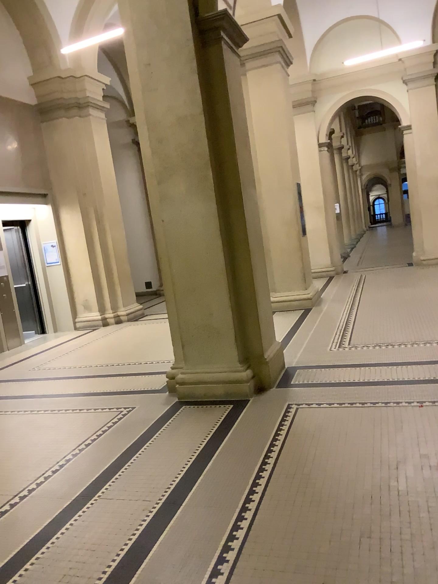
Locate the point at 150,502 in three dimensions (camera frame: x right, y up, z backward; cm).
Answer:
(-38, -120, -270)

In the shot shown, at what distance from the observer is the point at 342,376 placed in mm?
4277

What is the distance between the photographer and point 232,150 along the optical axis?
420 centimetres

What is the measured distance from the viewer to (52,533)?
8.36 ft

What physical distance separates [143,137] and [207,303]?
157cm

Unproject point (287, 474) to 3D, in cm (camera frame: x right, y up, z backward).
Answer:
(40, -108, -276)

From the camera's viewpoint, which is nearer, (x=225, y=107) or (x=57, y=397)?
(x=225, y=107)

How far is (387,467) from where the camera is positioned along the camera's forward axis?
267 cm

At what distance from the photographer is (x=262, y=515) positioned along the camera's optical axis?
7.91 feet

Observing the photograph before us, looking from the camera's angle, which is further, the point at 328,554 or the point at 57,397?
the point at 57,397

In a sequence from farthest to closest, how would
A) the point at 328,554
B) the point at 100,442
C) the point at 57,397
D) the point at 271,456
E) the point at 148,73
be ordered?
the point at 57,397 → the point at 148,73 → the point at 100,442 → the point at 271,456 → the point at 328,554

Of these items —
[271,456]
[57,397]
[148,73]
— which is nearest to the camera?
[271,456]

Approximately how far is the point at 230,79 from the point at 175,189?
1.09 meters

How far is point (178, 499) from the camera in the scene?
268 cm

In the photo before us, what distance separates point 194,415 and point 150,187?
200cm

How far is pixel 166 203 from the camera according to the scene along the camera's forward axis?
4254 millimetres

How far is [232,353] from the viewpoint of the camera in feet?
14.0

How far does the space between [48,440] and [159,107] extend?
9.47 feet

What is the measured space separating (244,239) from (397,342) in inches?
78.7

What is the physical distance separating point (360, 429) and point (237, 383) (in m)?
1.30

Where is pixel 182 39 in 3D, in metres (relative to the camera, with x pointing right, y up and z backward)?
(-0.29, 2.04, -3.99)

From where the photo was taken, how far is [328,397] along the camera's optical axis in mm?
3850

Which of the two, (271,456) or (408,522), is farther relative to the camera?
(271,456)
